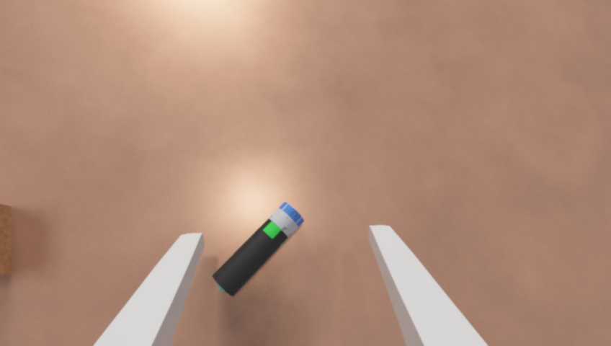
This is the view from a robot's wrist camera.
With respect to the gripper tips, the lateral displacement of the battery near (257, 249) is 15 mm to the left.
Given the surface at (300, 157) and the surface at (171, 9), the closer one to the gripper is the surface at (300, 157).
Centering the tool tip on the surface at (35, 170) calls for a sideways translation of 125 mm to the left.
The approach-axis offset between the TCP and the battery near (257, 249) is 22 mm.
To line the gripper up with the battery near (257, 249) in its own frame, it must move 24 mm down.
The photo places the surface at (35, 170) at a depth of 161 mm.
